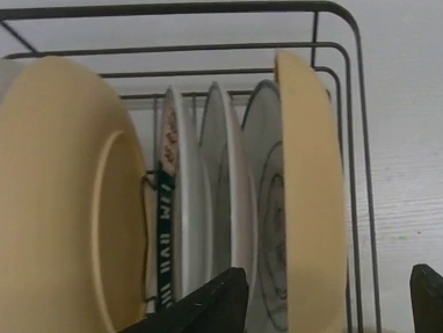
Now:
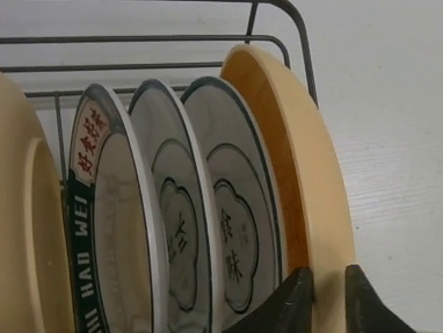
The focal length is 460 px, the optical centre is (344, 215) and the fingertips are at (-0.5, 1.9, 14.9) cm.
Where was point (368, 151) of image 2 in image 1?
[436, 157]
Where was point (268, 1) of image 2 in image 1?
[327, 10]
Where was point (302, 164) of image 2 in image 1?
[287, 156]
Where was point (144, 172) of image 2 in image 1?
[186, 164]
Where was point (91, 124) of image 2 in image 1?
[172, 122]
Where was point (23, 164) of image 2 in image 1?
[99, 154]
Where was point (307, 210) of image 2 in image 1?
[286, 202]
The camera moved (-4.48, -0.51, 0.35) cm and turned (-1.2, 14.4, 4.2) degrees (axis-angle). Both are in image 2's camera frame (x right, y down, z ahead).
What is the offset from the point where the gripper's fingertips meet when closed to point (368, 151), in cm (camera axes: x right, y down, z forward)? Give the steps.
Same point in image 1: (436, 157)
Lens distortion: small
With the camera's turn undone = (436, 157) rotated by (1.2, -14.4, -4.2) degrees = (315, 146)
Disparity in x = 315 - 368 = -53 px
Pixels from centre = 315 - 344 = -29 px
Depth = (focal length * move right - pixels from centre * move ahead) / disparity = (460 * (-4.48) - (-29) * 0.35) / (-53) = (-2060.8 - (-10.15)) / (-53) = -2050.65 / (-53) = 38.7 cm
Right of the camera = (x - centre x) * depth / focal length = (368 - 344) * 38.7 / 460 = 2.0 cm
Down from the camera = (y - centre y) * depth / focal length = (151 - 215) * 38.7 / 460 = -5.4 cm
Offset = (right, down, depth) - fingertips = (2.0, -5.4, 38.7) - (-0.5, 1.9, 14.9) = (2.5, -7.3, 23.8) cm
Would closing now pinch that exact spot? no
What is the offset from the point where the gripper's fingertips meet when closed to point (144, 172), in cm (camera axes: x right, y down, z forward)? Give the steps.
Same point in image 1: (186, 164)
Lens distortion: small
With the camera's turn undone = (186, 164) rotated by (1.2, -14.4, -4.2) degrees = (36, 165)
Disparity in x = 36 - 144 = -108 px
Pixels from centre = 36 - 344 = -308 px
Depth = (focal length * move right - pixels from centre * move ahead) / disparity = (460 * (-4.48) - (-308) * 0.35) / (-108) = (-2060.8 - (-107.8)) / (-108) = -1953 / (-108) = 18.1 cm
Right of the camera = (x - centre x) * depth / focal length = (144 - 344) * 18.1 / 460 = -7.9 cm
Down from the camera = (y - centre y) * depth / focal length = (172 - 215) * 18.1 / 460 = -1.7 cm
Offset = (right, down, depth) - fingertips = (-7.9, -1.7, 18.1) - (-0.5, 1.9, 14.9) = (-7.4, -3.6, 3.2) cm
Would closing now pinch that exact spot? no
